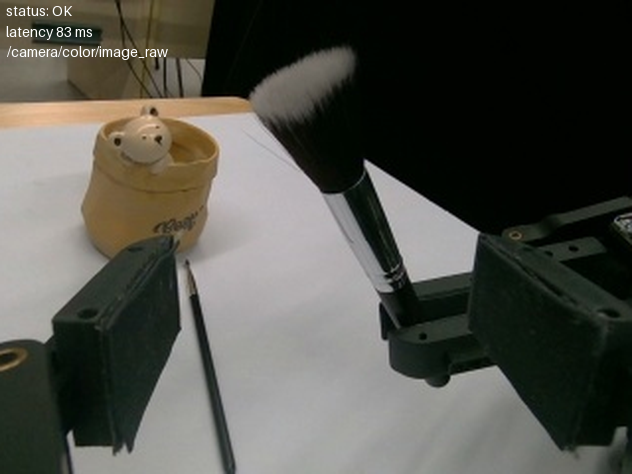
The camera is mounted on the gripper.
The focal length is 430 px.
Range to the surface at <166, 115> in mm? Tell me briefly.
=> I'd estimate 529 mm.
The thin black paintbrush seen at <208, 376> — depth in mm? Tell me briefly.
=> Around 231 mm.
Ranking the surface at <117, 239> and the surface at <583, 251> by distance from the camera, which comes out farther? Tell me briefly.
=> It's the surface at <117, 239>.
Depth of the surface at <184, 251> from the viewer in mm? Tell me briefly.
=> About 310 mm.
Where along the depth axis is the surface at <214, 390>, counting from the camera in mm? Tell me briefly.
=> It's about 225 mm away.
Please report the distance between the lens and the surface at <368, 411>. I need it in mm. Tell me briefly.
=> It's roughly 254 mm from the lens.
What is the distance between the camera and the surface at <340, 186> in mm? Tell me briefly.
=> About 110 mm from the camera.
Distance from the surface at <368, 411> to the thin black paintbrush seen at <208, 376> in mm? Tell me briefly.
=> They're about 96 mm apart.
